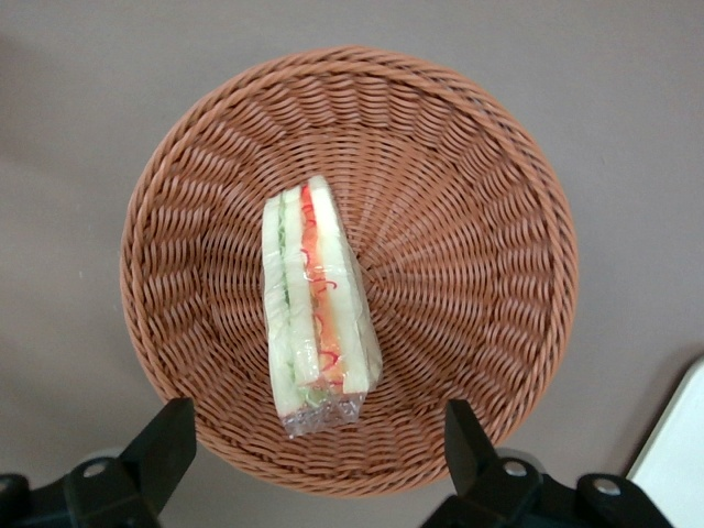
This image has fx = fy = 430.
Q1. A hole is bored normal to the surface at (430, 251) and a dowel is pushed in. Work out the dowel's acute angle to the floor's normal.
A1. ~2°.

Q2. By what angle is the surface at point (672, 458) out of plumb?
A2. ~90°.

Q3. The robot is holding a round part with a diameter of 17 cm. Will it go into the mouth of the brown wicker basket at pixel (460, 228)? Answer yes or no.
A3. Yes.

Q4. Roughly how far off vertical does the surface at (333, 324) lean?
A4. ~46°.

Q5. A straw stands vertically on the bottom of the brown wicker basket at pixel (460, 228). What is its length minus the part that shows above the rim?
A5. ~4 cm.

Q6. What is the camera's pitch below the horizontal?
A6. ~81°.

